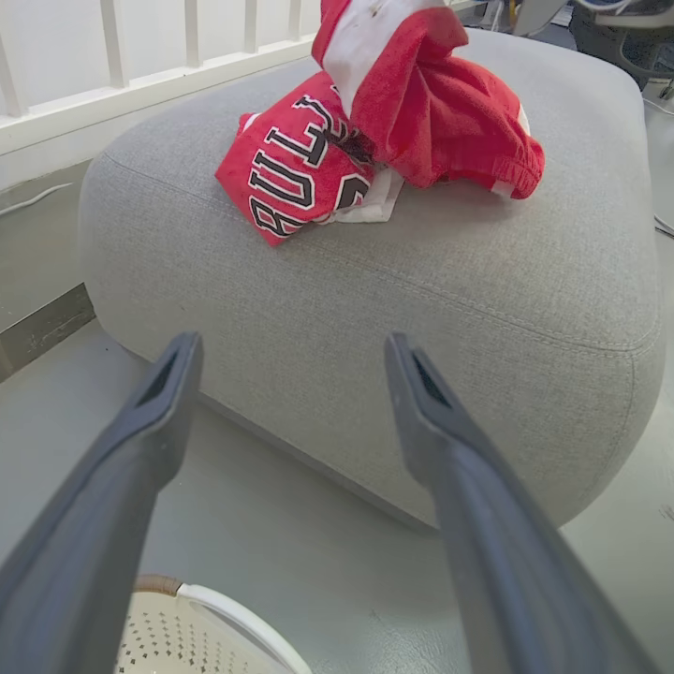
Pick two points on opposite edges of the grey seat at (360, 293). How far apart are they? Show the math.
Real span: about 54.4 cm
Edge pixels: (99, 322), (658, 262)
Span in pixels = sqrt((658 - 99)^2 + (322 - 262)^2) = 562 px
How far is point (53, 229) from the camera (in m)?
0.76
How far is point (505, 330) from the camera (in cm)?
31.1
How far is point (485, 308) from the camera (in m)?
0.32
